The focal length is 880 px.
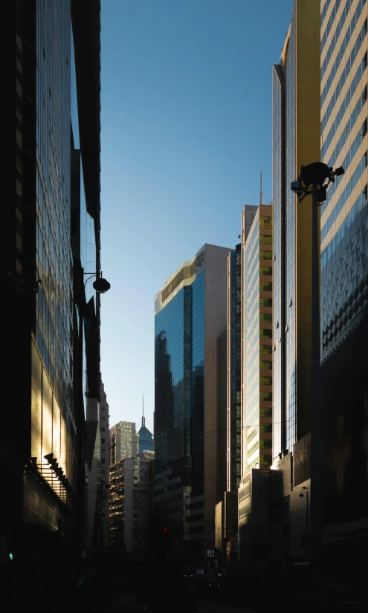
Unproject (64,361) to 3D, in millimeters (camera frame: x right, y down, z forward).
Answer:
(-8376, 3850, 61562)

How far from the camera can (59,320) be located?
55.3m

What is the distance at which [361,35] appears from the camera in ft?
238

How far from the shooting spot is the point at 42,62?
40844mm

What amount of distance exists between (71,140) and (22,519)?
1902 inches

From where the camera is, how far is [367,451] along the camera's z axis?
231 ft

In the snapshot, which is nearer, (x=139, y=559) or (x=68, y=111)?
(x=139, y=559)

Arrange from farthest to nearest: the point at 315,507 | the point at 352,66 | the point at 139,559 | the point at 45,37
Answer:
the point at 352,66 > the point at 45,37 > the point at 315,507 > the point at 139,559

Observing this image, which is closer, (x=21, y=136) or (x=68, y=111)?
(x=21, y=136)

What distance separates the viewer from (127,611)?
9.43 meters

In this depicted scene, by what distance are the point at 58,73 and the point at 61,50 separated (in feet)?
13.9

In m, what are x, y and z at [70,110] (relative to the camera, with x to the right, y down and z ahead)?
(-9.25, -16.06, 72.00)

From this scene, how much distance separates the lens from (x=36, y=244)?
36.7 metres

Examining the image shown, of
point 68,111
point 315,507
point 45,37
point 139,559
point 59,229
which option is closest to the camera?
point 139,559

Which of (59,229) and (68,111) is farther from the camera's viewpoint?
(68,111)

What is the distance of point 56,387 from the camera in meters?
51.6

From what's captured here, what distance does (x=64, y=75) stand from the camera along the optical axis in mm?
60281

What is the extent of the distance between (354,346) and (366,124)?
18.4 m

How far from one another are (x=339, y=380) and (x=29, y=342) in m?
49.9

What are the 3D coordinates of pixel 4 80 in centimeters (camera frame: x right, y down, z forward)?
(-694, -876, 3409)

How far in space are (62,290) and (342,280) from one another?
1218 inches

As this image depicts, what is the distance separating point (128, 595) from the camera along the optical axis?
10203mm

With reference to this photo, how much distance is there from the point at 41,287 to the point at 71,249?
121 feet
